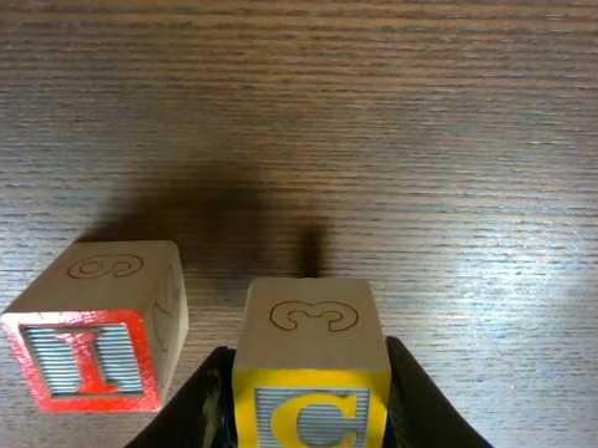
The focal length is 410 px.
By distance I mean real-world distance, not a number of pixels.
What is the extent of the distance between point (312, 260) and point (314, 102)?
0.141ft

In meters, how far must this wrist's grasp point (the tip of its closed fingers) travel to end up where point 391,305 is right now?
0.040

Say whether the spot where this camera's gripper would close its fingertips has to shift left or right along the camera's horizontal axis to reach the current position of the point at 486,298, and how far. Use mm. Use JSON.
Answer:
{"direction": "right", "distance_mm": 57}

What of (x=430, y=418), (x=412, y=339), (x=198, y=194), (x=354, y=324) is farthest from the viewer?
(x=412, y=339)

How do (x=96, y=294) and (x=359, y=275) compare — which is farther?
(x=359, y=275)

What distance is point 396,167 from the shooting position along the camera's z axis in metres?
0.102

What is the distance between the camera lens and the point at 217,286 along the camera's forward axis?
117 millimetres

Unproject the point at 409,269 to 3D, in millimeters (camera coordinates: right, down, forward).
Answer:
(31, 13, 115)

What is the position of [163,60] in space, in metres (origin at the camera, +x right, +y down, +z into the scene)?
(-0.030, -0.037, 0.090)

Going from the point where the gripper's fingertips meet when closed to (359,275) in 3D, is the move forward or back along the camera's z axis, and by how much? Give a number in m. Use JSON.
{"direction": "forward", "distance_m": 0.021}

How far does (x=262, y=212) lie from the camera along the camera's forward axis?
0.107m

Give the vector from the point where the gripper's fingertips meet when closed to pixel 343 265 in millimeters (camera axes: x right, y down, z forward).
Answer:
(14, -22, 19)

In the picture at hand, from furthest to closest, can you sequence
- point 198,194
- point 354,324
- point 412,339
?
point 412,339 → point 198,194 → point 354,324

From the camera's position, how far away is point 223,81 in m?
0.092

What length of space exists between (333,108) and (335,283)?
41 millimetres

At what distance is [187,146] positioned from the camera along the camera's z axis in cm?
9.9

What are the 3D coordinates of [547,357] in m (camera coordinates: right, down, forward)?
(0.081, 0.044, 0.131)

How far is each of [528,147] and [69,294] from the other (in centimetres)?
11.4

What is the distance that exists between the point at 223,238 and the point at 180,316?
25 mm

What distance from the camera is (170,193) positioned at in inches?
4.10

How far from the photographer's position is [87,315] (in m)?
0.084

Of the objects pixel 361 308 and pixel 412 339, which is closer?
pixel 361 308

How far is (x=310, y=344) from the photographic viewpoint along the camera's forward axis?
0.260 feet

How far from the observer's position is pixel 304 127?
9.7 centimetres

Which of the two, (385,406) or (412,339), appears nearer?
(385,406)

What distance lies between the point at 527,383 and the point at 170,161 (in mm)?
135
